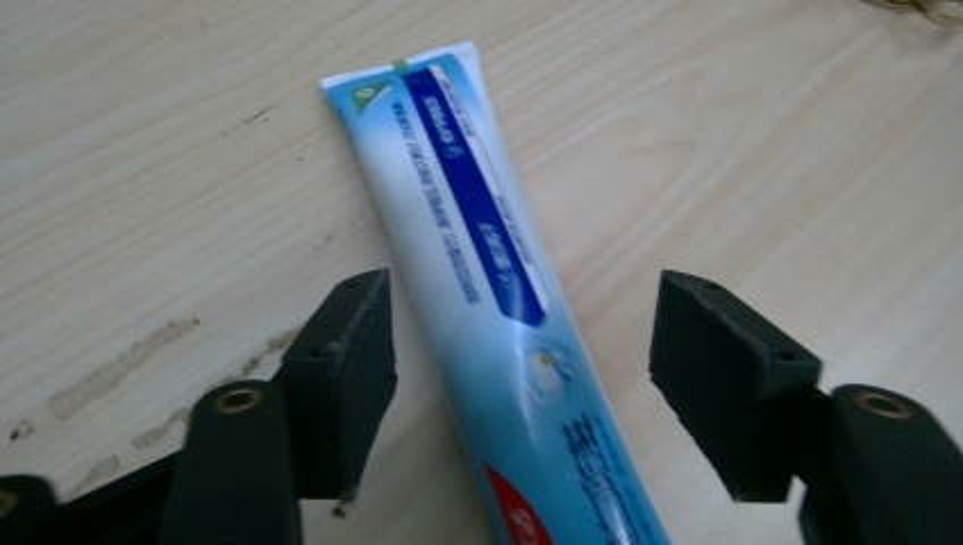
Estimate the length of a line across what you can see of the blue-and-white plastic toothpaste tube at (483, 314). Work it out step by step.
Physical size: about 4.0 cm
Opposite edges: (427, 336), (556, 286)
Apparent size = sqrt((556 - 427)^2 + (336 - 286)^2) = 138 px
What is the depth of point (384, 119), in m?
0.16
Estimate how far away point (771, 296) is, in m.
0.17
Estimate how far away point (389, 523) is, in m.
0.14
